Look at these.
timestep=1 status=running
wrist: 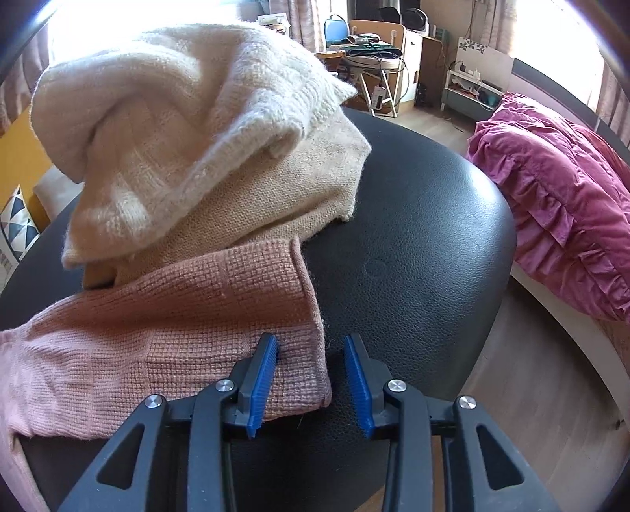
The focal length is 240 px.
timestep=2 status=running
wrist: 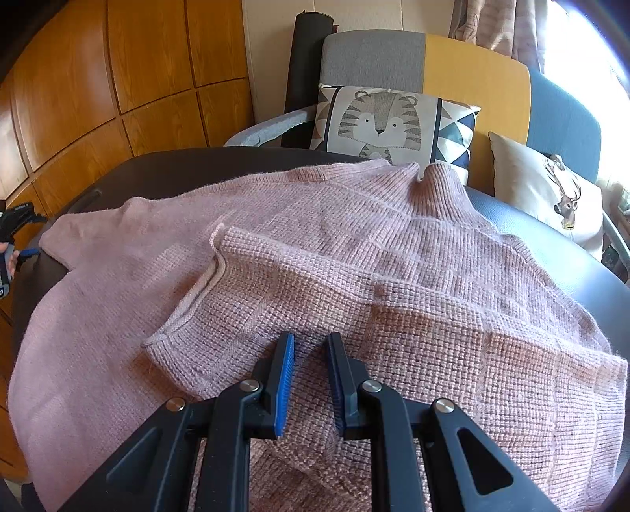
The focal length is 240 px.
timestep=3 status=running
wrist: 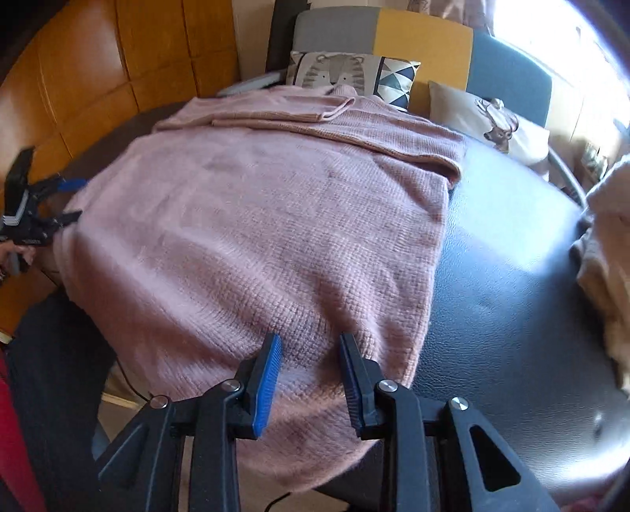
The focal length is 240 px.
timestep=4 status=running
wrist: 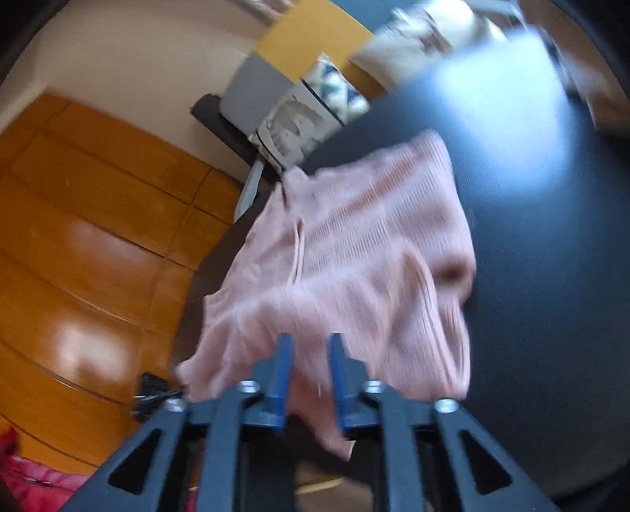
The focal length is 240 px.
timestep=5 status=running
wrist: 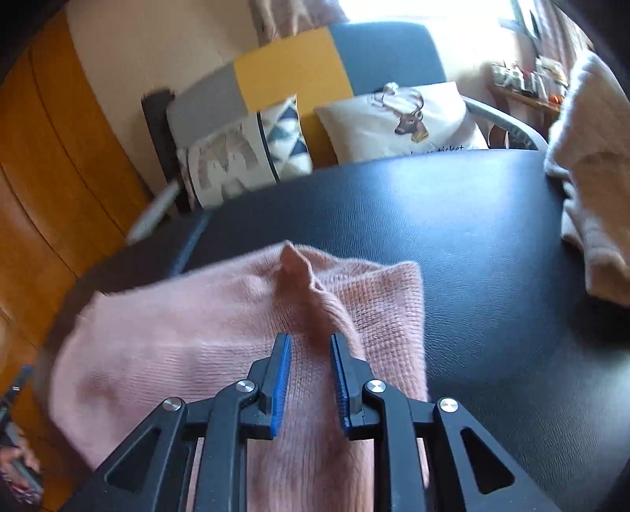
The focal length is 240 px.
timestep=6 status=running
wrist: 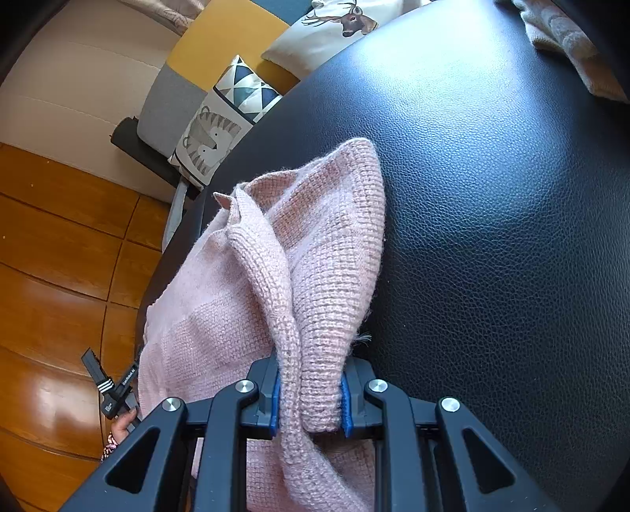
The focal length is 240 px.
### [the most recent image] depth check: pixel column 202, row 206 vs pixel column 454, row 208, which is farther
Pixel column 202, row 206

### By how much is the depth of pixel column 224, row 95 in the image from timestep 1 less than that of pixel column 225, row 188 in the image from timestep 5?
66.3 centimetres

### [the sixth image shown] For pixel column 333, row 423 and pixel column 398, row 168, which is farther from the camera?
Pixel column 398, row 168

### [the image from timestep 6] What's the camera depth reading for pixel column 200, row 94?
63.9 centimetres

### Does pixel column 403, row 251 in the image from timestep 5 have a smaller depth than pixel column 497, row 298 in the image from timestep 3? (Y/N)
N

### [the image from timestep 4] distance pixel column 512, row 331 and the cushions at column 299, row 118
92.8 centimetres

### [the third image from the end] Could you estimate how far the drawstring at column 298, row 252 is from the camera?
28.3 centimetres

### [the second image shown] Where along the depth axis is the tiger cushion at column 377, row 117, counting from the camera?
57.1 centimetres

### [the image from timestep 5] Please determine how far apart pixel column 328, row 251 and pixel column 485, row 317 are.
16.8 centimetres

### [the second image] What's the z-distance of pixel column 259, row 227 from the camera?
19.3 centimetres

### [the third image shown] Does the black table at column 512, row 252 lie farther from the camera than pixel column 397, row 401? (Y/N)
Y

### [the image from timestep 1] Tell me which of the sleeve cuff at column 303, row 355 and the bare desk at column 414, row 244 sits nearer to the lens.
The sleeve cuff

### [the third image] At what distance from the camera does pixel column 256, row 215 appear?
17.3 centimetres

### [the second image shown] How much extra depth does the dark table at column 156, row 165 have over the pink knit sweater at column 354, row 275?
29.9 centimetres

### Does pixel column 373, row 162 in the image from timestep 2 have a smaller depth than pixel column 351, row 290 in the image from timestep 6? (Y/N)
N

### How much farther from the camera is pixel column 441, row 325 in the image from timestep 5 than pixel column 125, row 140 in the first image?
5.4 centimetres

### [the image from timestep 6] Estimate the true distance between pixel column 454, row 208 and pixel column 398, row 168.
5.0 centimetres

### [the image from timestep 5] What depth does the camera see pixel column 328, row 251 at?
25.6 centimetres

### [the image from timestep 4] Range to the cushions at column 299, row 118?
77.1 centimetres

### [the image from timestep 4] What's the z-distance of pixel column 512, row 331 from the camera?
11.0 centimetres

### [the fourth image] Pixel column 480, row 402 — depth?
10.9 centimetres

